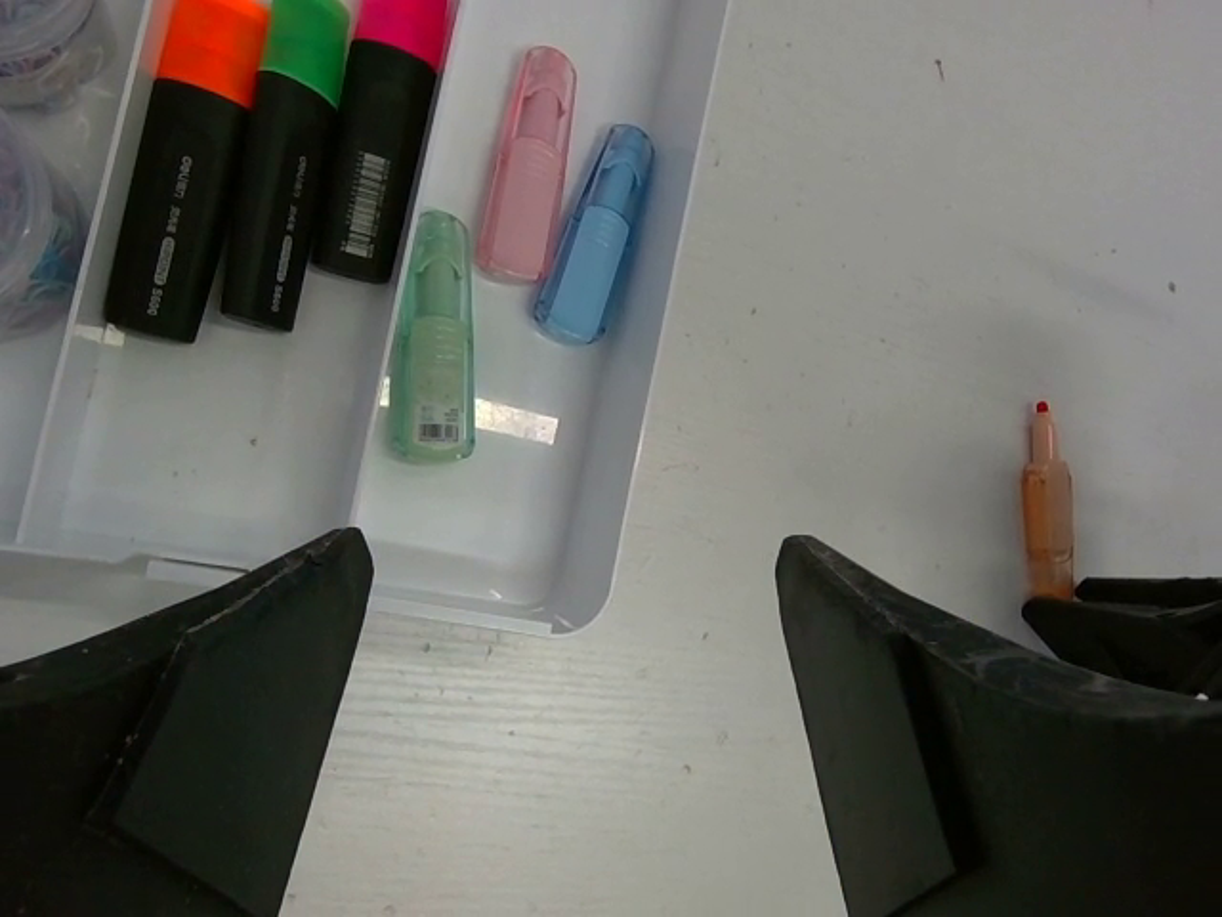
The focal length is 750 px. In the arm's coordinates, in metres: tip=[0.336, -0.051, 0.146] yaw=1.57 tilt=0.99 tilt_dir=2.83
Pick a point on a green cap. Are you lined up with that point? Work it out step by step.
Green cap: pixel (308, 33)
Spot straight below the gripper: (430, 524)
Error right in the image ≈ -0.045 m
Error up in the image ≈ 0.150 m
Image right, in the arm's axes = (cos(yaw), sin(yaw)) = (cos(1.57), sin(1.57)) = (0.001, 1.000)
Image up, in the arm's axes = (-sin(yaw), cos(yaw)) = (-1.000, 0.001)
Move = error right × image right + error up × image up = -0.045 × (0.001, 1.000) + 0.150 × (-1.000, 0.001) = (-0.150, -0.045) m
Goal = tip + move = (0.336, -0.051) + (-0.150, -0.045) = (0.186, -0.096) m
Length of the move = √((-0.150)² + (-0.045)²) = 0.157 m
Lined up (within 0.02 m)? 0.157 ≥ 0.02, so no
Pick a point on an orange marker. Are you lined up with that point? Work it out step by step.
Orange marker: pixel (1045, 476)
Spot straight below the gripper: (430, 524)
Error right in the image ≈ 0.307 m
Error up in the image ≈ 0.020 m
Image right, in the arm's axes = (cos(yaw), sin(yaw)) = (cos(1.57), sin(1.57)) = (0.001, 1.000)
Image up, in the arm's axes = (-sin(yaw), cos(yaw)) = (-1.000, 0.001)
Move = error right × image right + error up × image up = 0.307 × (0.001, 1.000) + 0.020 × (-1.000, 0.001) = (-0.020, 0.307) m
Goal = tip + move = (0.336, -0.051) + (-0.020, 0.307) = (0.316, 0.256) m
Length of the move = √((-0.020)² + 0.307²) = 0.308 m
Lined up (within 0.02 m)? 0.308 ≥ 0.02, so no
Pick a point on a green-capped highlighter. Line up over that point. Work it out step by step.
Green-capped highlighter: pixel (434, 342)
Spot straight below the gripper: (430, 524)
Error right in the image ≈ -0.003 m
Error up in the image ≈ 0.061 m
Image right, in the arm's axes = (cos(yaw), sin(yaw)) = (cos(1.57), sin(1.57)) = (0.001, 1.000)
Image up, in the arm's axes = (-sin(yaw), cos(yaw)) = (-1.000, 0.001)
Move = error right × image right + error up × image up = -0.003 × (0.001, 1.000) + 0.061 × (-1.000, 0.001) = (-0.061, -0.003) m
Goal = tip + move = (0.336, -0.051) + (-0.061, -0.003) = (0.275, -0.054) m
Length of the move = √((-0.061)² + (-0.003)²) = 0.061 m
Lined up before the move (within 0.02 m)? 0.061 ≥ 0.02, so no
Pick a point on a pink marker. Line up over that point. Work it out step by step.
Pink marker: pixel (516, 249)
Spot straight below the gripper: (430, 524)
Error right in the image ≈ 0.026 m
Error up in the image ≈ 0.097 m
Image right, in the arm's axes = (cos(yaw), sin(yaw)) = (cos(1.57), sin(1.57)) = (0.001, 1.000)
Image up, in the arm's axes = (-sin(yaw), cos(yaw)) = (-1.000, 0.001)
Move = error right × image right + error up × image up = 0.026 × (0.001, 1.000) + 0.097 × (-1.000, 0.001) = (-0.097, 0.026) m
Goal = tip + move = (0.336, -0.051) + (-0.097, 0.026) = (0.239, -0.025) m
Length of the move = √((-0.097)² + 0.026²) = 0.100 m
Lined up before the move (within 0.02 m)? 0.100 ≥ 0.02, so no
